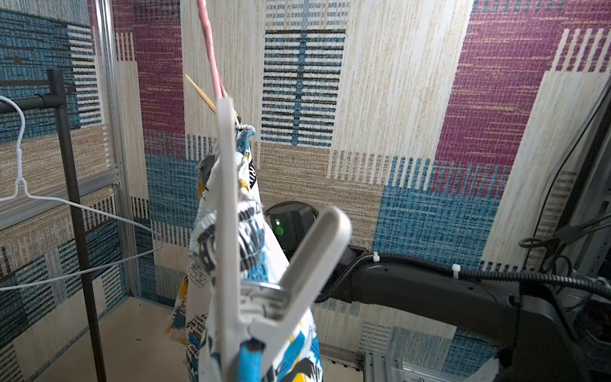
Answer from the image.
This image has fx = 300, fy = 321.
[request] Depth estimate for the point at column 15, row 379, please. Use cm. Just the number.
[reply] 55.7
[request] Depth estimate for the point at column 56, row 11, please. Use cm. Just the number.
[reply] 55.4
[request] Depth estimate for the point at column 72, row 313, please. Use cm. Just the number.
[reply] 70.0
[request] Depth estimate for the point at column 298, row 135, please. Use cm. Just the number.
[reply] 70.6
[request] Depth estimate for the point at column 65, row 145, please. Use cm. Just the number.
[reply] 41.2
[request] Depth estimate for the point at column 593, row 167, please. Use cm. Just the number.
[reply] 63.2
